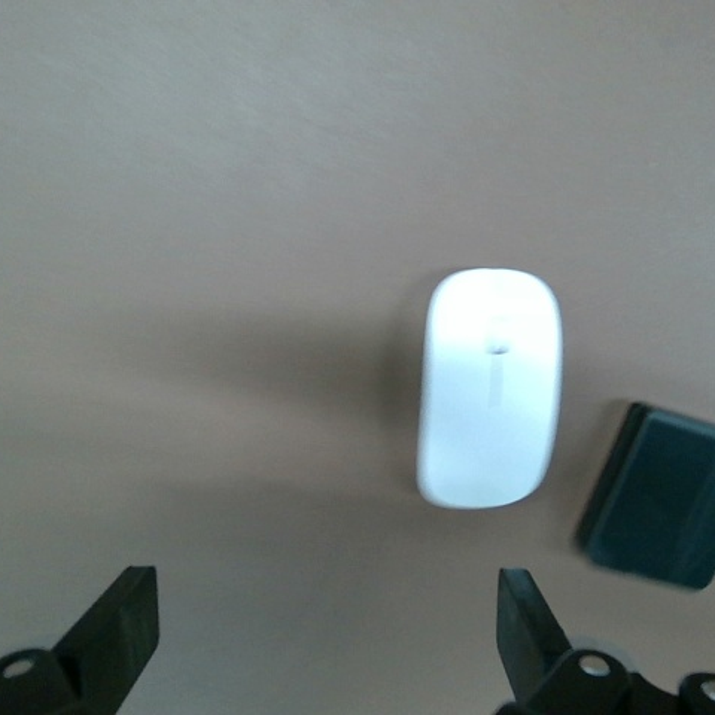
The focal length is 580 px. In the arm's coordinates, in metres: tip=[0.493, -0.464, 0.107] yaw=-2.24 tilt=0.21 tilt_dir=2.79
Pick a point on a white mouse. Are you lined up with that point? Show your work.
White mouse: pixel (495, 328)
Where the gripper would land: (326, 431)
Error right in the image ≈ 0.068 m
Error up in the image ≈ 0.055 m
Image right, in the arm's axes = (cos(yaw), sin(yaw)) = (cos(-2.24), sin(-2.24)) = (-0.620, -0.784)
Image up, in the arm's axes = (-sin(yaw), cos(yaw)) = (0.784, -0.620)
Move = error right × image right + error up × image up = 0.068 × (-0.620, -0.784) + 0.055 × (0.784, -0.620) = (0.001, -0.087) m
New position = tip + move = (0.493, -0.464) + (0.001, -0.087) = (0.494, -0.551) m
Length of the move = √(0.001² + (-0.087)²) = 0.087 m
Lined up (within 0.02 m)? 0.087 ≥ 0.02, so no
